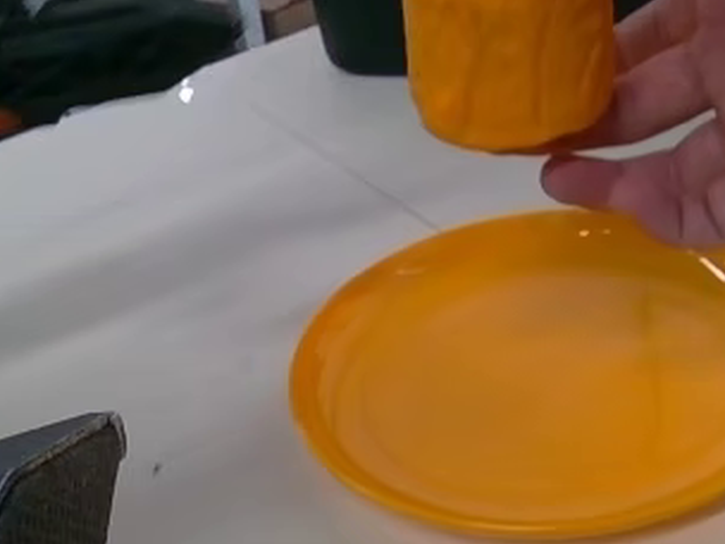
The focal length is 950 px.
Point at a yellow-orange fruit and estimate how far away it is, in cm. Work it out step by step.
Location: (509, 34)
Endpoints: (406, 34), (611, 34)
Apparent size = 611 - 406 = 205 px
Physical size ~ 5.5 cm
Distance = focal length * physical size / apparent size = 950 * 5.5 / 205 = 25.5 cm
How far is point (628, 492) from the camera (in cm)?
29.4
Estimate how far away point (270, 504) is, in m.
0.34
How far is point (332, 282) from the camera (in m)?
0.46
